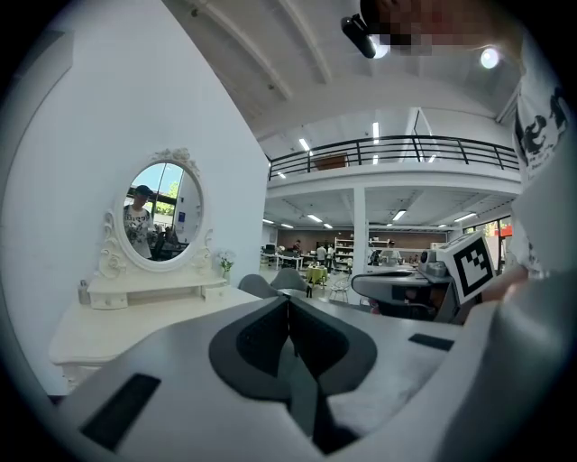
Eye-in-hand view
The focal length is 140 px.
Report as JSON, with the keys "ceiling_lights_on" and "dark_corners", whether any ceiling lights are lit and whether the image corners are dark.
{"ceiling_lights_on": true, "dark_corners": true}

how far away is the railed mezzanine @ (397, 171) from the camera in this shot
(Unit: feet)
7.2

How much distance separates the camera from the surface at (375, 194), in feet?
9.8

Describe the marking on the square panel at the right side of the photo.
It has a blocky black-and-white pattern like a fiducial marker.

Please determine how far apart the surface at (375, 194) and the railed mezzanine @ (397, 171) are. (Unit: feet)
2.8

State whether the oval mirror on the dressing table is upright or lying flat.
The mirror is standing upright.

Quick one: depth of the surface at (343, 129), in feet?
12.4

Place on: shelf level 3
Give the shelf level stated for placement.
Shelf level 3

